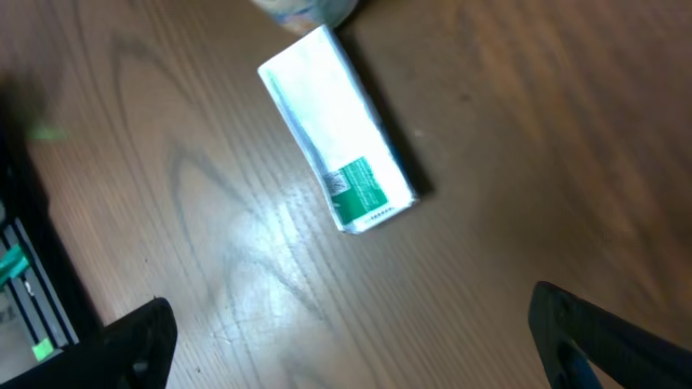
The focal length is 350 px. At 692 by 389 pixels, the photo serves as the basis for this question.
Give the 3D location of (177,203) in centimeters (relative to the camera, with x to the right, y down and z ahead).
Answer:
(-13.8, 0.9, 29.1)

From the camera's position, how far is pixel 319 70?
225 millimetres

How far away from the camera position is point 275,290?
266 millimetres

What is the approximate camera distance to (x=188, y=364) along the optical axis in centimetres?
29.4

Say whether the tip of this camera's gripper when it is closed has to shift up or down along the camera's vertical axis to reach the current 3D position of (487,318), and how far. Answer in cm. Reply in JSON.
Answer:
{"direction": "down", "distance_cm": 4.4}

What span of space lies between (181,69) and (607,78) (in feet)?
0.974

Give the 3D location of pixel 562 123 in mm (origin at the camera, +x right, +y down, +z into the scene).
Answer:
(127, -40, 202)

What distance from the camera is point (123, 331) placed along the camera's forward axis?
0.244ft

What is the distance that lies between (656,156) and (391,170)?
0.143 m

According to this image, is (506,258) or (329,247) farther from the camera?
(329,247)

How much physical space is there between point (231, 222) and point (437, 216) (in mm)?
156

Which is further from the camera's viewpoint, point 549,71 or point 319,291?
point 319,291

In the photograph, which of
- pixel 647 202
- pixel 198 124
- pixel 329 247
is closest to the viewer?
pixel 647 202

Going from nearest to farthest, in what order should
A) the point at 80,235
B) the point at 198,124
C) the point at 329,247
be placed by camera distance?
the point at 329,247, the point at 198,124, the point at 80,235

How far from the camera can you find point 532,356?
21.3 cm

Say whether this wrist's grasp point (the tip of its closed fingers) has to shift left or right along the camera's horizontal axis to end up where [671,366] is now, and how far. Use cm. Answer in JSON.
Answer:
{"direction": "right", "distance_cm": 5.4}

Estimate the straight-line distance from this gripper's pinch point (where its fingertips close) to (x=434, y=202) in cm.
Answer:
14.8

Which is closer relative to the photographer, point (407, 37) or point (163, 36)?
point (407, 37)

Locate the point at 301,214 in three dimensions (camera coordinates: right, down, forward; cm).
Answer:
(-3.1, 1.6, 25.7)

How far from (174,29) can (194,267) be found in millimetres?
197

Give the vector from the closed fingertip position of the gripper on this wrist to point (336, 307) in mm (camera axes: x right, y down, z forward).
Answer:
(-4, 47, 156)

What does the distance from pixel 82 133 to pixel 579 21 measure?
0.398 metres

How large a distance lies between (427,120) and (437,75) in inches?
1.14

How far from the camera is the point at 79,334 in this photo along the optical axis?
12.26 inches

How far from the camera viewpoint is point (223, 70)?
0.273 metres

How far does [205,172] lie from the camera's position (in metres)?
0.282

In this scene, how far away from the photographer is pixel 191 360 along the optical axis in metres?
0.293
